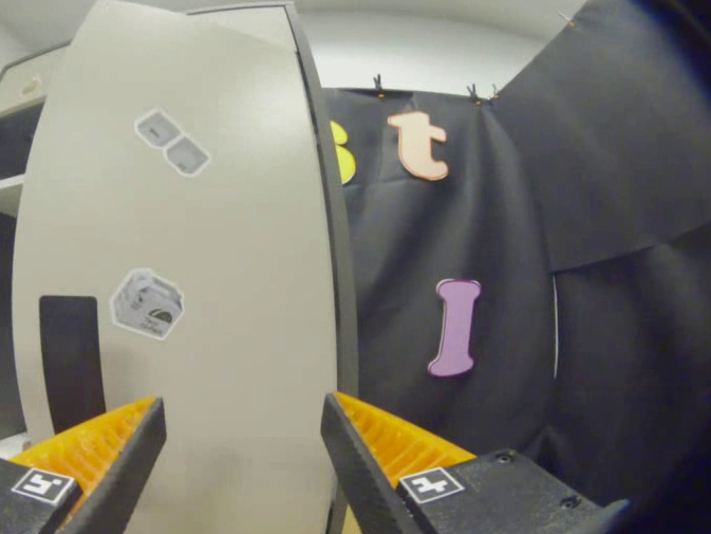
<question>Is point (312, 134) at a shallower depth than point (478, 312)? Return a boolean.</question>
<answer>true</answer>
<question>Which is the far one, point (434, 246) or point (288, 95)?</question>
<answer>point (434, 246)</answer>
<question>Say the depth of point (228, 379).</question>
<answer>25.0cm</answer>
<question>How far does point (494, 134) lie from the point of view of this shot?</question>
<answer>100.6cm</answer>
